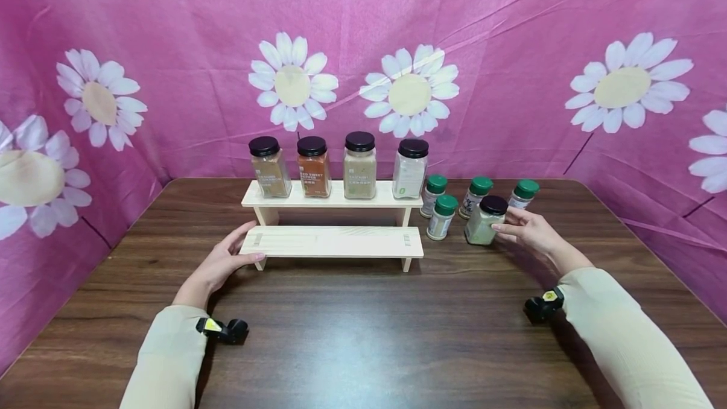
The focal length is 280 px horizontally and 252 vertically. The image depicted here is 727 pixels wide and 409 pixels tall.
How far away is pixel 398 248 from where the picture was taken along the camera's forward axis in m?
0.46

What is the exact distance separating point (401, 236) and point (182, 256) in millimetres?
396

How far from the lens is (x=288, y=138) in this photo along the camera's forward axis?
591mm

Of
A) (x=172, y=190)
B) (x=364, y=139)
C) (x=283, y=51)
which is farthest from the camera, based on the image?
(x=172, y=190)

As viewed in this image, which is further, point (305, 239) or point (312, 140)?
point (305, 239)

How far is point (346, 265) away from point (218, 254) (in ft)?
0.68

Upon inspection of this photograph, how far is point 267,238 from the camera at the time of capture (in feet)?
1.53

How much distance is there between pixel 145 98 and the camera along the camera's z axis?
0.54 m

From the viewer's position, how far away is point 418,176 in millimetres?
424

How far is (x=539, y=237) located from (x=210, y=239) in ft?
1.88

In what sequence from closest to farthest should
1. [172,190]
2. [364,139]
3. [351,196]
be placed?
[364,139] → [351,196] → [172,190]

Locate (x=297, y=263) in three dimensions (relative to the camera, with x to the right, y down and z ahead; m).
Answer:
(-0.118, 0.116, 0.490)

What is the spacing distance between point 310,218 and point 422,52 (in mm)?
400

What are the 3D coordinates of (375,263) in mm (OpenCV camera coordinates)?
(21, 116, 497)

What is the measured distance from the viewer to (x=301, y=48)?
0.50 meters

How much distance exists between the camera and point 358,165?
0.41 m

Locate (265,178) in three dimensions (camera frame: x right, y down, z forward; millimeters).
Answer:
(-150, -44, 421)

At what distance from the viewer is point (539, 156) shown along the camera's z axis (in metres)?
0.65

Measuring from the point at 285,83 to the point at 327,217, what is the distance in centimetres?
30.1

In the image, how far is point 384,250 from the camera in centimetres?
45.4

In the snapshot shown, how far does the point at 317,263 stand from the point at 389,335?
174 mm

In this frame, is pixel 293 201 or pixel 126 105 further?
pixel 126 105

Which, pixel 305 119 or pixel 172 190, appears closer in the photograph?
pixel 305 119
